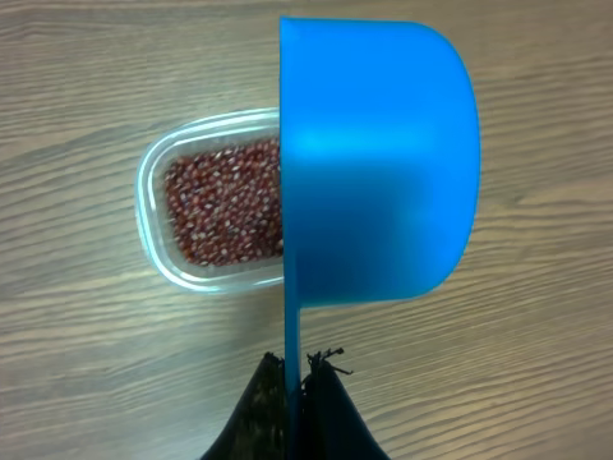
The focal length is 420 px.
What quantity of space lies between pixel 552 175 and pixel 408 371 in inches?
9.26

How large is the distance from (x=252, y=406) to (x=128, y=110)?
0.328 m

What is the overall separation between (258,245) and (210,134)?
0.092 metres

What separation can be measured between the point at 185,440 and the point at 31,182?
245mm

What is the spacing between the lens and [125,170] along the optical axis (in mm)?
337

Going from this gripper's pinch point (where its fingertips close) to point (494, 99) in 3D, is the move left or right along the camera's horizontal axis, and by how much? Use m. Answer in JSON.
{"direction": "right", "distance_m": 0.179}

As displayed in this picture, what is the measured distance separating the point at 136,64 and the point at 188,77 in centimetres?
4.3

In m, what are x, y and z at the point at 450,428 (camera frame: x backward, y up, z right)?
(-0.387, -0.186, 0.135)

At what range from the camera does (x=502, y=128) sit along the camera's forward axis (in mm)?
392

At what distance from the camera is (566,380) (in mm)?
407

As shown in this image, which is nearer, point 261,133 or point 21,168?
point 261,133

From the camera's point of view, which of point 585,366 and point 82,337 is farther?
point 585,366

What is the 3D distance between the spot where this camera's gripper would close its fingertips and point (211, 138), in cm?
22.5

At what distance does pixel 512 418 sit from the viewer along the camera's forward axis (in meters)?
0.398

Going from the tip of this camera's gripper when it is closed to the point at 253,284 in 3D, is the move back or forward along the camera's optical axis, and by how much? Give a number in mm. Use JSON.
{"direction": "forward", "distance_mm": 190}

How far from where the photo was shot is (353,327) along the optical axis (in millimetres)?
371

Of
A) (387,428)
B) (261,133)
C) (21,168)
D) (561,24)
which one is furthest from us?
(561,24)

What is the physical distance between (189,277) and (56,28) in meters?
0.233

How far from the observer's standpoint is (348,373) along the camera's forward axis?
368 millimetres

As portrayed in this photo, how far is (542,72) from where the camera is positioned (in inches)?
15.71

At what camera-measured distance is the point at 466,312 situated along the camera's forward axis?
38.9 cm

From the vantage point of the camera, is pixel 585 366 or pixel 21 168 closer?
pixel 21 168

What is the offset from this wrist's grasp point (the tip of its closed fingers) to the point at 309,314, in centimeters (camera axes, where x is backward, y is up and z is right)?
(-26.8, -4.0, 0.3)

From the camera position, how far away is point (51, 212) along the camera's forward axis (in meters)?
0.328

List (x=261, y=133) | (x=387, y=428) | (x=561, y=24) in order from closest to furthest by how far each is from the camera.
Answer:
(x=261, y=133) < (x=387, y=428) < (x=561, y=24)

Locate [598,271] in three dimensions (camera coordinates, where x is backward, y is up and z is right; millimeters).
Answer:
(-411, -41, 292)

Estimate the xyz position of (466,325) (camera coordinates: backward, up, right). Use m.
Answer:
(-0.389, -0.089, 0.151)
